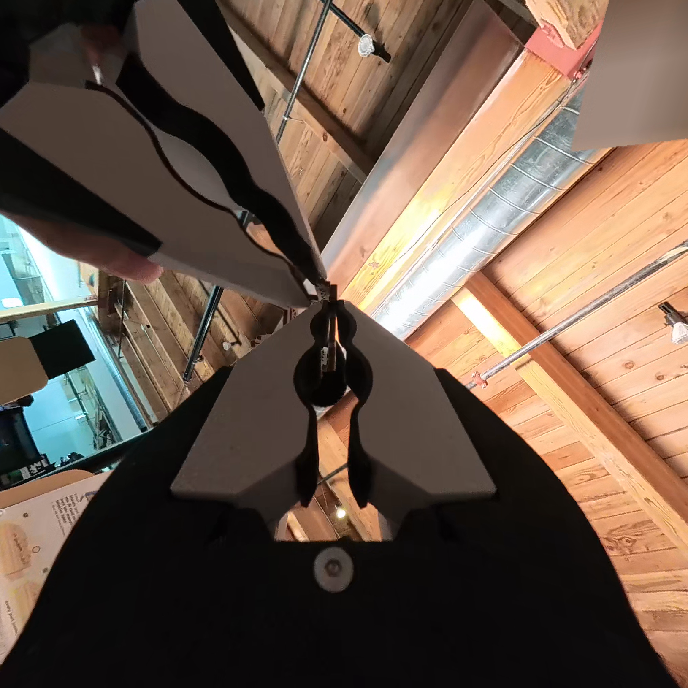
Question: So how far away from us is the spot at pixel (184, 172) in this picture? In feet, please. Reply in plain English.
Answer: Somewhere near 0.4 ft.

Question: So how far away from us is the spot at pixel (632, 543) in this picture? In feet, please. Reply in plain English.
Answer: Somewhere near 7.7 ft.

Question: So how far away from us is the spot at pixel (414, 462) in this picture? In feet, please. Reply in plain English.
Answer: Somewhere near 0.2 ft.

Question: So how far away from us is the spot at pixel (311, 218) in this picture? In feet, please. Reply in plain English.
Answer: Somewhere near 10.8 ft.

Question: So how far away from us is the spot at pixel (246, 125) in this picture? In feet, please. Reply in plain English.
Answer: Somewhere near 0.4 ft.

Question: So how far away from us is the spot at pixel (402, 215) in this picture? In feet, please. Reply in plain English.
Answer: Somewhere near 6.8 ft.

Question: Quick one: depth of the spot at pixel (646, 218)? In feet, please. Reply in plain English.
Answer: Approximately 5.9 ft.

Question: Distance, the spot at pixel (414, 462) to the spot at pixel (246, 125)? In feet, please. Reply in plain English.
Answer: The distance is about 0.4 ft.

